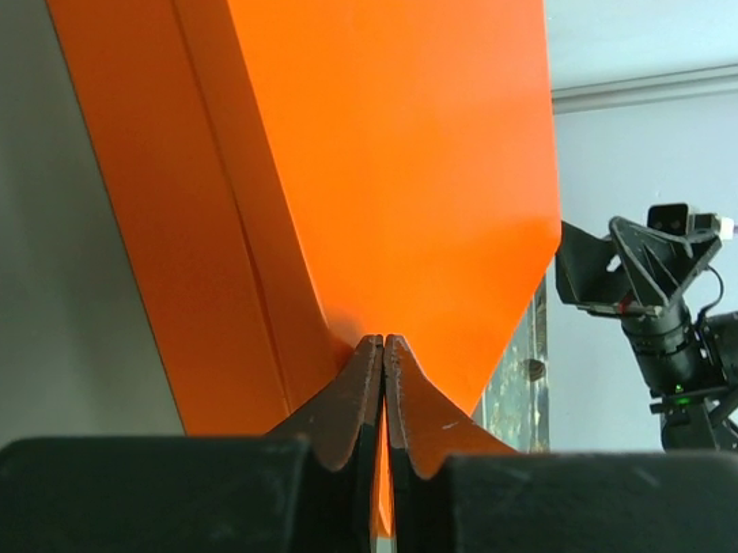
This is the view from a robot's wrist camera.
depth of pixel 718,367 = 18.6 inches
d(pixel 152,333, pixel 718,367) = 19.5 inches
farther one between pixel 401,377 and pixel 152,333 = Pixel 152,333
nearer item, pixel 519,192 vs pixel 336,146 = Pixel 336,146
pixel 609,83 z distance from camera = 28.7 inches
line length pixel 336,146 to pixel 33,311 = 3.6 inches
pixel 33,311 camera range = 5.5 inches
